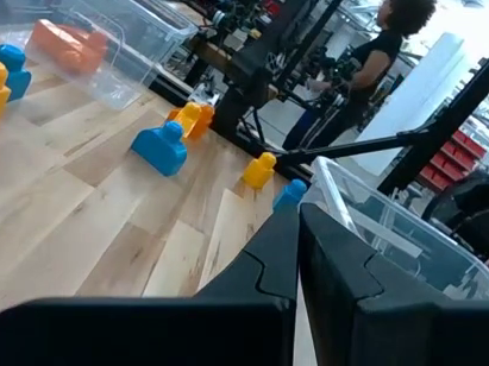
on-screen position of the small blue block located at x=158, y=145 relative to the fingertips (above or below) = Above.
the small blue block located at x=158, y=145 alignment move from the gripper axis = 14.7 centimetres left / 10.0 centimetres down.
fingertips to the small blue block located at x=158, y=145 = 40.9 centimetres.
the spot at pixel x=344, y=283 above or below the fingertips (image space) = Below.
